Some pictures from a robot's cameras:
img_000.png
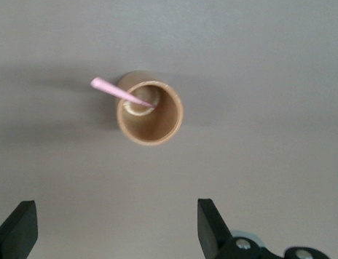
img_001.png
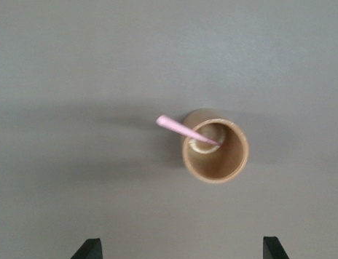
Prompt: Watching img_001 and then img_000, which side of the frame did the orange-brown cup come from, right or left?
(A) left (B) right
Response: B

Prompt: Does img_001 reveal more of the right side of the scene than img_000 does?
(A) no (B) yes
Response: A

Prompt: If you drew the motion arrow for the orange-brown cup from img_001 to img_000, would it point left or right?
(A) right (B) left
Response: B

